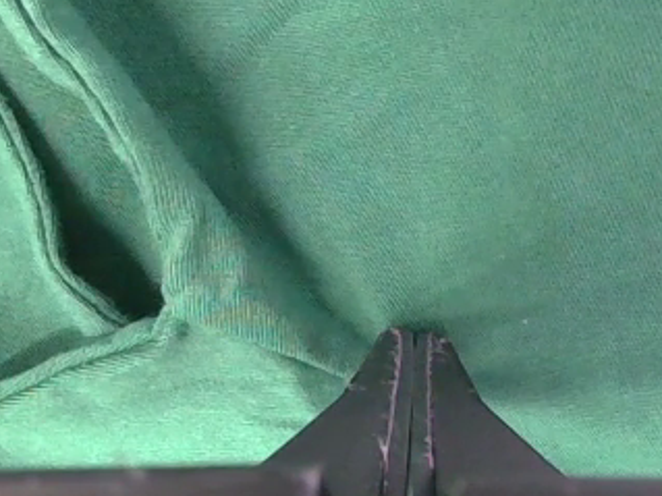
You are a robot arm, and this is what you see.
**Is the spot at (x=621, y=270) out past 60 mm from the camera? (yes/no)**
yes

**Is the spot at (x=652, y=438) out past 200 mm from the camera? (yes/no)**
no

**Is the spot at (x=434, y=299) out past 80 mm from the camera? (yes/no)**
yes

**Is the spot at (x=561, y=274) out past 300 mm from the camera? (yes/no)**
no

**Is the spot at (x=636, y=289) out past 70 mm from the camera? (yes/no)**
yes

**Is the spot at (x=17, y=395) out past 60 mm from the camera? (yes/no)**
yes

